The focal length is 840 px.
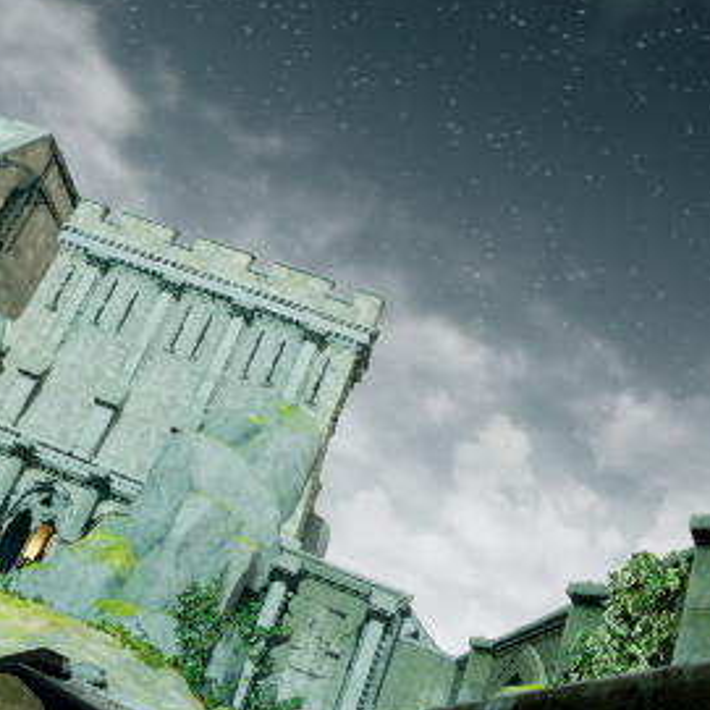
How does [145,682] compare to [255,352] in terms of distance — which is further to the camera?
[255,352]

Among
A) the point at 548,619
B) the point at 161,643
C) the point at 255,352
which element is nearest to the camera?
the point at 548,619

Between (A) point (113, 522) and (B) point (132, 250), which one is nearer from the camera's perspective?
(A) point (113, 522)

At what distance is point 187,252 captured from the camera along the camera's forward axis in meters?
34.7

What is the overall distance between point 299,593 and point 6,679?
17.4 metres

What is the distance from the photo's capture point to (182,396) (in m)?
32.1

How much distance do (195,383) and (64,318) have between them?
243 inches

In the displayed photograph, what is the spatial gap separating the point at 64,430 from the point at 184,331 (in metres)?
6.22

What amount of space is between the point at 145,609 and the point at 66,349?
38.3 feet

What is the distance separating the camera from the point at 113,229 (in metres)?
34.9

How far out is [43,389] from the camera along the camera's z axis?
1246 inches

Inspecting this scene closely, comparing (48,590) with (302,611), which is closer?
(48,590)

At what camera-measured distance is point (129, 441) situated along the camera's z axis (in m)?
31.0

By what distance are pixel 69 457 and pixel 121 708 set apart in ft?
59.2

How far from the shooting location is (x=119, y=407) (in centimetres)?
3152

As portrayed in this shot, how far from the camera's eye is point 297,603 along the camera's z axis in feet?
94.4

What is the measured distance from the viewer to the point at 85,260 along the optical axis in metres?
34.4

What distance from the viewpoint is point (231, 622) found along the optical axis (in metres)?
27.5

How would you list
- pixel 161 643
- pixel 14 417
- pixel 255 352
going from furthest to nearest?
1. pixel 255 352
2. pixel 14 417
3. pixel 161 643

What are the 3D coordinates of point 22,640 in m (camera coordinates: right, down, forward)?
(-8.30, 7.04, 19.68)

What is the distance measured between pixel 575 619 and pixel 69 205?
36.1 meters

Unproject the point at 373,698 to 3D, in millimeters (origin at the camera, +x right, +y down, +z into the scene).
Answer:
(382, 11340, 27883)

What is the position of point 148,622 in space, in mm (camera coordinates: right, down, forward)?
(-6671, 8411, 25655)
